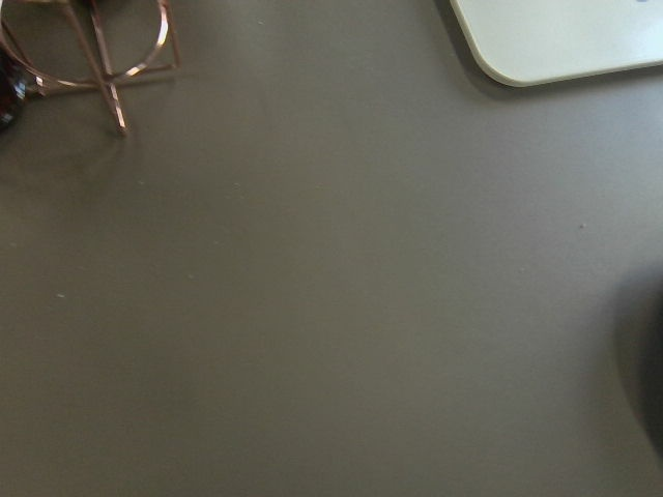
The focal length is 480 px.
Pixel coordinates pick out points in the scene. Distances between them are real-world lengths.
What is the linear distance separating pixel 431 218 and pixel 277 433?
6.68 inches

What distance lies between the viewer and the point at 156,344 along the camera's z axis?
0.887ft

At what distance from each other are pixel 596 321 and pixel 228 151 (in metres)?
0.28

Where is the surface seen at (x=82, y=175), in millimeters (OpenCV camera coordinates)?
(-149, -45, 287)

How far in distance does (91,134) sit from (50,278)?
3.60 inches

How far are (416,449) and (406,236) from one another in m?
0.13

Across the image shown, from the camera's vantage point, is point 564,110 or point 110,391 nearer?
point 110,391

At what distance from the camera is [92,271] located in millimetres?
274

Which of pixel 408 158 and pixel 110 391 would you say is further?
pixel 408 158

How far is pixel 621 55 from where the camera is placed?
1.342 feet

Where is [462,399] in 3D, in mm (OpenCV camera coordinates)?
(81, 92, 300)

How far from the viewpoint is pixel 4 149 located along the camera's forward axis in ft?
0.92

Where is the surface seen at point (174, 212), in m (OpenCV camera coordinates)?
(-0.096, -0.023, 0.293)

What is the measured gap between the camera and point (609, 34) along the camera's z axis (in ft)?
1.36

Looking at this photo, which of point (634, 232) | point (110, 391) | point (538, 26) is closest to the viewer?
point (110, 391)

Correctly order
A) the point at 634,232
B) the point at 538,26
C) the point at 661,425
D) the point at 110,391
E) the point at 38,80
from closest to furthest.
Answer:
1. the point at 110,391
2. the point at 38,80
3. the point at 661,425
4. the point at 634,232
5. the point at 538,26

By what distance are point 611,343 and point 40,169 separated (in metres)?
0.39

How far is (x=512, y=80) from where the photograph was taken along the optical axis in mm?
372

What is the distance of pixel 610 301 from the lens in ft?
1.13

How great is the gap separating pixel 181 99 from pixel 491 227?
227 mm

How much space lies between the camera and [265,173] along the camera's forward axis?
0.31 m

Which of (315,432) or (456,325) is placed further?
(456,325)

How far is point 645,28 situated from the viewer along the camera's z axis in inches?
16.84
